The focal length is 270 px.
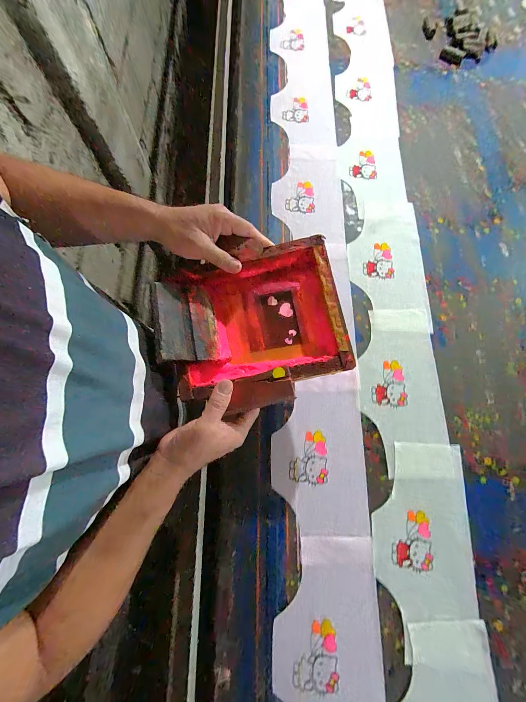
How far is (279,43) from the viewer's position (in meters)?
0.749

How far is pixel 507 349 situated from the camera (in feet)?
1.718

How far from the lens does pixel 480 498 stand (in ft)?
1.459

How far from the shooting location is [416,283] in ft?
1.815

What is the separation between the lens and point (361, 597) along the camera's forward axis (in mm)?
411

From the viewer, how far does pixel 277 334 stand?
1.383 ft

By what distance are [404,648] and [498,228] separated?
789 millimetres

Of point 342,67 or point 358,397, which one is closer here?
point 358,397

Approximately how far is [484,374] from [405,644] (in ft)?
1.488

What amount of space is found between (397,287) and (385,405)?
0.790ft

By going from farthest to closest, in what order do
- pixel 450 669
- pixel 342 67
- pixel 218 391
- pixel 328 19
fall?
pixel 328 19 → pixel 342 67 → pixel 450 669 → pixel 218 391

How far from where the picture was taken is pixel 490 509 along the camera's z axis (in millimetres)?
443

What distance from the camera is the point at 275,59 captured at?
756mm

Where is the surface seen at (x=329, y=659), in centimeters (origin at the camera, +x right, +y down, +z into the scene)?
(9.5, 44.3, 38.9)

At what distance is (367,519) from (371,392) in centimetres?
20.6

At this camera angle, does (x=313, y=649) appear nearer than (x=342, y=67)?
Yes

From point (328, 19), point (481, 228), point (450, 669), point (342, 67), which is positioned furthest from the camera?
point (328, 19)

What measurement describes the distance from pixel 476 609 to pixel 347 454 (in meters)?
0.280

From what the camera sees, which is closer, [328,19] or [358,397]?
[358,397]

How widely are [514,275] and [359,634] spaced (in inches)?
27.86

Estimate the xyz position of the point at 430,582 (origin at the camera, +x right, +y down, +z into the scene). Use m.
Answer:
(0.255, 0.352, 0.412)

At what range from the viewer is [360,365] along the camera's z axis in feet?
1.634

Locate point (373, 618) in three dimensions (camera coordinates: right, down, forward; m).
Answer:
(0.166, 0.400, 0.405)
